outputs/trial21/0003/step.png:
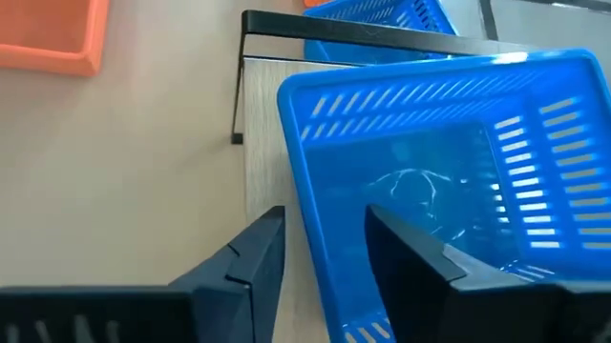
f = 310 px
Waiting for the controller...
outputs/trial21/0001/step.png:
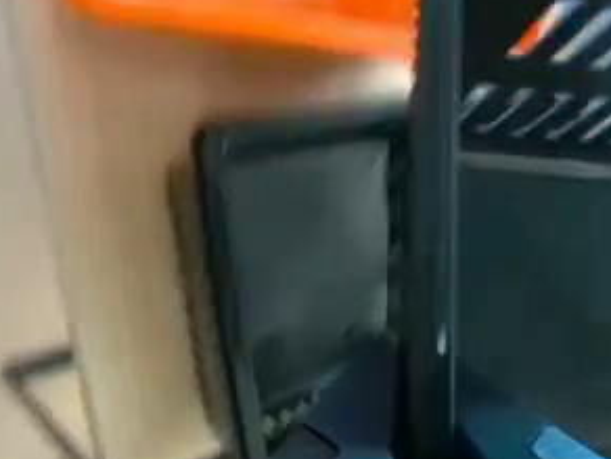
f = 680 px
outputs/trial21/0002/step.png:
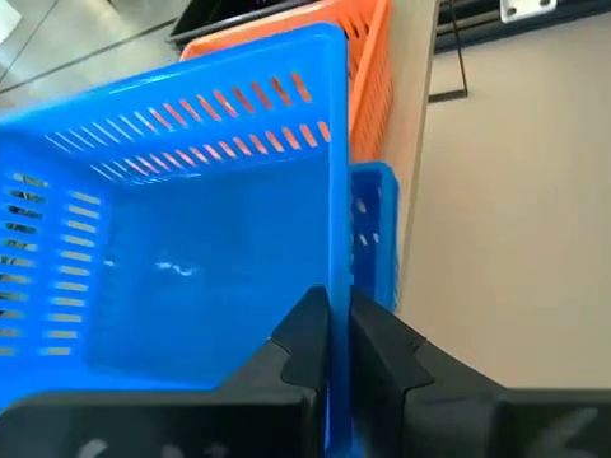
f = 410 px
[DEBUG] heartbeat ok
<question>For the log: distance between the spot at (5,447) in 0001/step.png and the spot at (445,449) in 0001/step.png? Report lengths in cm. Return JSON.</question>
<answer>{"result_cm": 32.4}</answer>
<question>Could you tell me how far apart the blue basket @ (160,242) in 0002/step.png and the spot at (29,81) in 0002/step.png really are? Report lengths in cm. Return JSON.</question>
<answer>{"result_cm": 415.3}</answer>
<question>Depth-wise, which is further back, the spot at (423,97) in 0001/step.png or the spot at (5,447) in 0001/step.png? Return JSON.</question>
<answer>{"result": "spot at (5,447) in 0001/step.png"}</answer>
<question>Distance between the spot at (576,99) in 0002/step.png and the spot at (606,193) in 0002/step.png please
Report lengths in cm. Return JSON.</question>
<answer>{"result_cm": 10.7}</answer>
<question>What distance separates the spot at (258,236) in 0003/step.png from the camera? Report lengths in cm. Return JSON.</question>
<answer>{"result_cm": 7.9}</answer>
